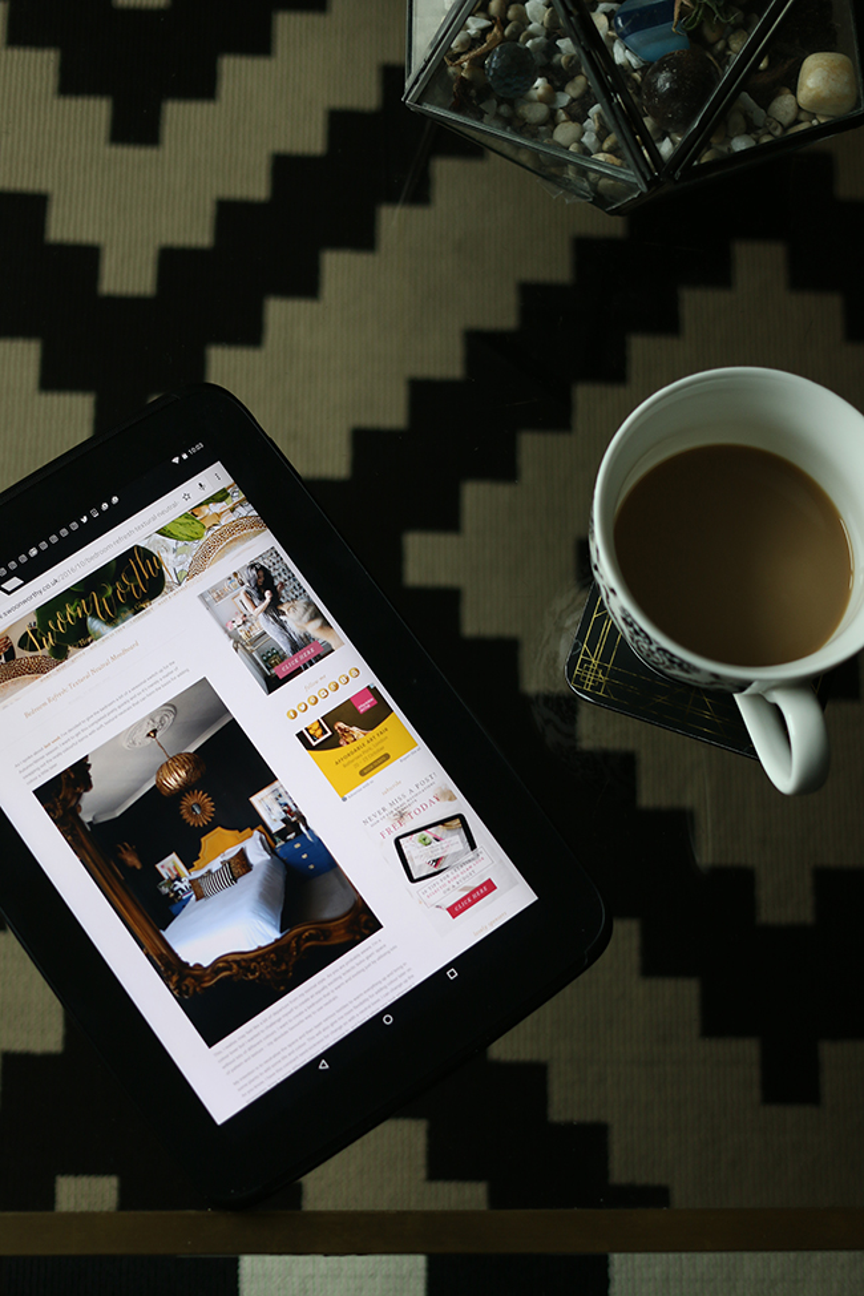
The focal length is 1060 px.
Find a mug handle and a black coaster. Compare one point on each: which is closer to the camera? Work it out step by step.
Mug handle: pixel (790, 738), depth ≈ 27.5 cm
Black coaster: pixel (646, 687), depth ≈ 33.9 cm
Depths: 27.5 < 33.9
Closer: mug handle
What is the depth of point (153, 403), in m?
0.338
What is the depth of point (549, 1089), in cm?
32.4
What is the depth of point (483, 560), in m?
0.345
